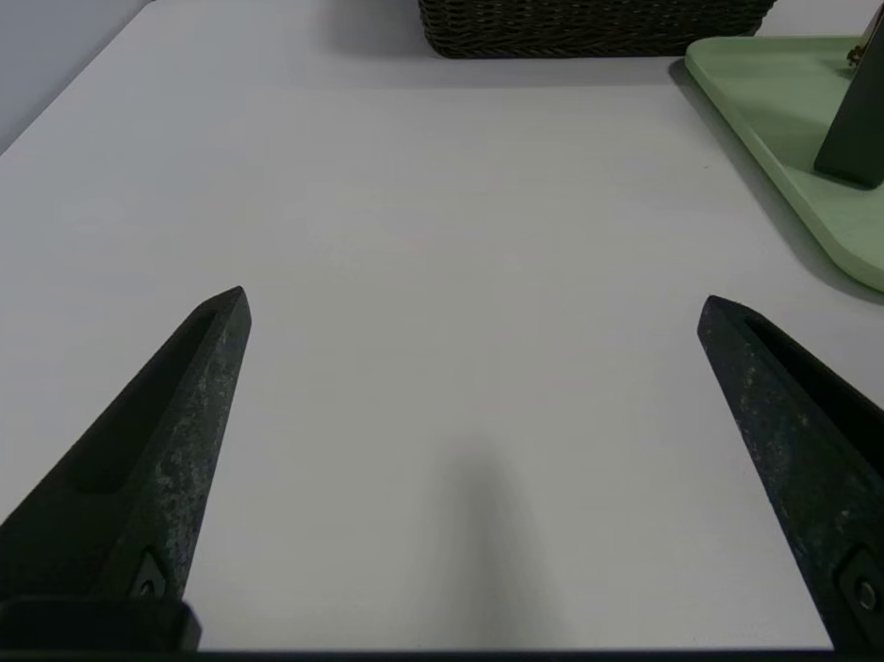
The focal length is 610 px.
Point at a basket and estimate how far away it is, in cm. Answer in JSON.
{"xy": [487, 20], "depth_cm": 41.0}
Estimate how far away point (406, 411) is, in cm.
21.6
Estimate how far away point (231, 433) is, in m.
0.210
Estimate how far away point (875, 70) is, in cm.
27.5
